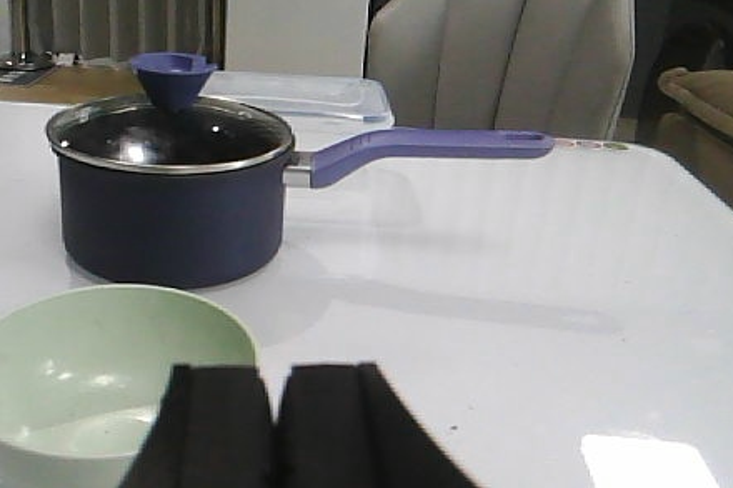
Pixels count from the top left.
0.02 metres wide hole, the blue bowl at (174, 77) pass or not
Format: JSON
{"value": false}
